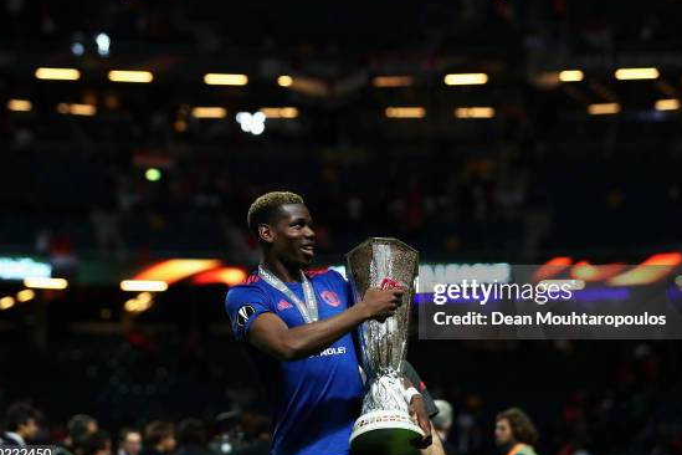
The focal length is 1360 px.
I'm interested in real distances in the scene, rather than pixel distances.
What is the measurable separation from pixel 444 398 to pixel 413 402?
67.1 feet

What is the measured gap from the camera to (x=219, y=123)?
35129 mm

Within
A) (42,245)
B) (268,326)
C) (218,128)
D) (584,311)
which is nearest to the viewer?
(268,326)

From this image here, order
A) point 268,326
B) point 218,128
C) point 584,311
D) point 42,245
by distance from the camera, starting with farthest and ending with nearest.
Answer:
point 218,128
point 42,245
point 584,311
point 268,326

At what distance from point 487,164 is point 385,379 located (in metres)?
27.5

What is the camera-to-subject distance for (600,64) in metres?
32.2

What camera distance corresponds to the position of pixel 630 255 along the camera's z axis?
90.8ft

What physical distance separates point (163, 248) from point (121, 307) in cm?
277

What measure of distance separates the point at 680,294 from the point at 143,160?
25.6 m

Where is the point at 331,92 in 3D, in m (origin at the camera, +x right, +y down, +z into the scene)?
(-0.25, -3.39, 34.07)

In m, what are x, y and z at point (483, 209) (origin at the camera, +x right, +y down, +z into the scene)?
(3.20, -0.40, 30.35)

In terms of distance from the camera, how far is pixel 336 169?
3321cm

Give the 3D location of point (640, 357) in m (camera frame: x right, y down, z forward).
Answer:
(6.10, 2.64, 27.57)

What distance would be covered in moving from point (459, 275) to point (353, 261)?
221cm

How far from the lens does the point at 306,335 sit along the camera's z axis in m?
5.63

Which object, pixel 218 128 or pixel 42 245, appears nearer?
pixel 42 245

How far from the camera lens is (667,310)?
7796 mm

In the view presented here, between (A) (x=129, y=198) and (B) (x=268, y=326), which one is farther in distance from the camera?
(A) (x=129, y=198)

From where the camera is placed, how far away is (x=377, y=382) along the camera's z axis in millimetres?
5793

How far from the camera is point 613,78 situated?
3327 cm

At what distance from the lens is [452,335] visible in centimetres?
791

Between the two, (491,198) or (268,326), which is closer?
(268,326)

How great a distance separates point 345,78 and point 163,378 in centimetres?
940
